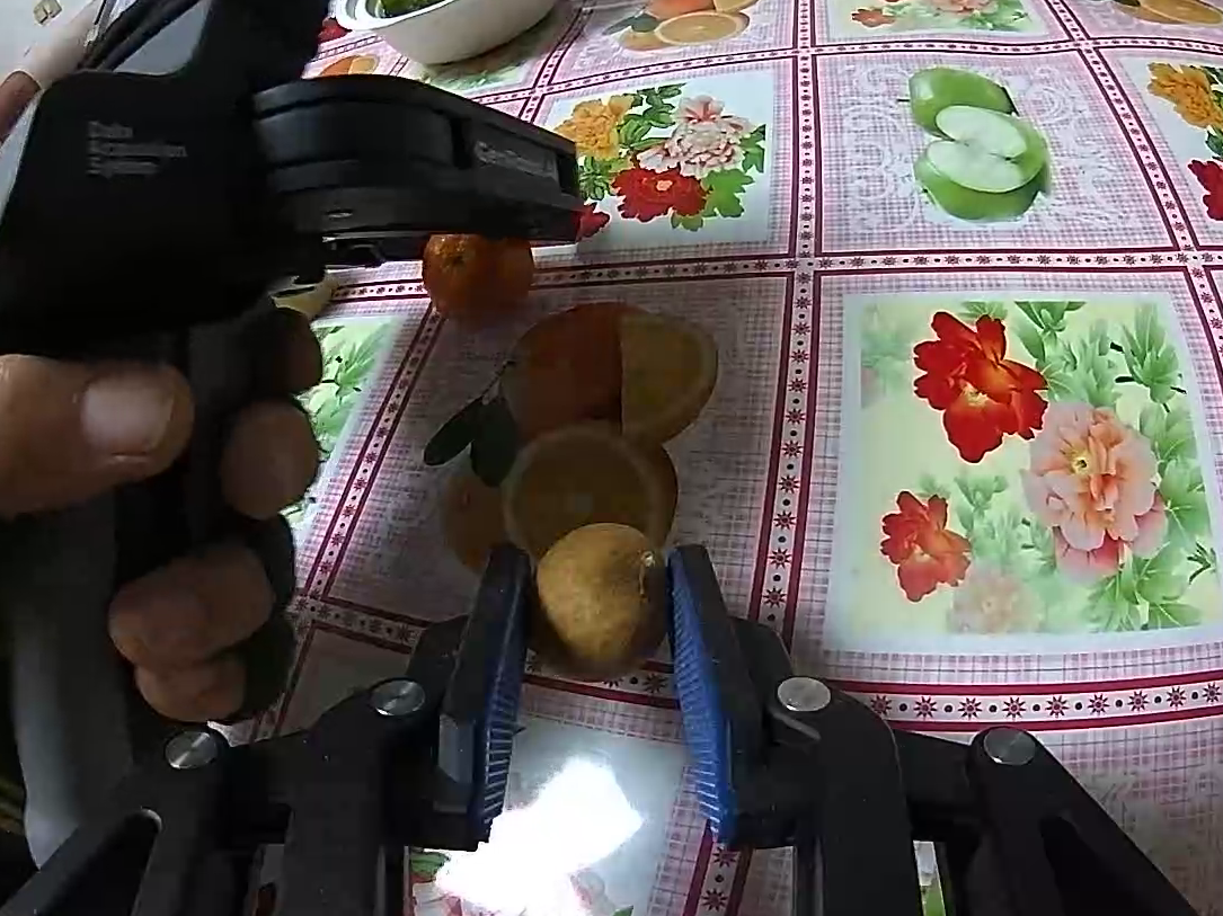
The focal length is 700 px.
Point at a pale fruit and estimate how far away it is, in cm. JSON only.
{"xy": [603, 579], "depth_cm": 11.0}
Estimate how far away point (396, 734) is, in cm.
7.2
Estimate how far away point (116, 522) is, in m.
0.096
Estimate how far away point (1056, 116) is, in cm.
19.5
